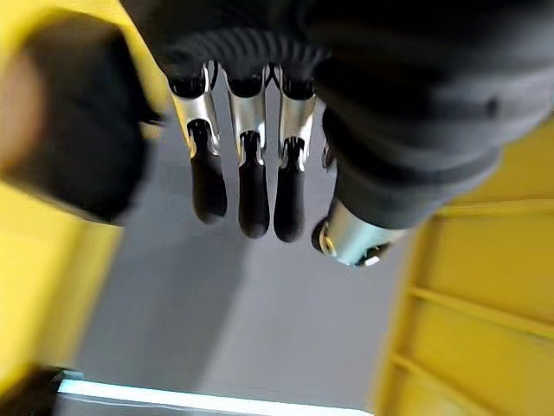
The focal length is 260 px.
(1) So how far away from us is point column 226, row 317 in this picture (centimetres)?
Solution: 74.9 cm.
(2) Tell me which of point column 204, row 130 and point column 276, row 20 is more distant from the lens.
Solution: Point column 204, row 130.
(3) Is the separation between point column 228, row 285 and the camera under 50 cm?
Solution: No.
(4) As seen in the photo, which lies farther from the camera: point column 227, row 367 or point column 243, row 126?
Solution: Point column 227, row 367.
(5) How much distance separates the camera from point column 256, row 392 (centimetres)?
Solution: 77.1 cm.
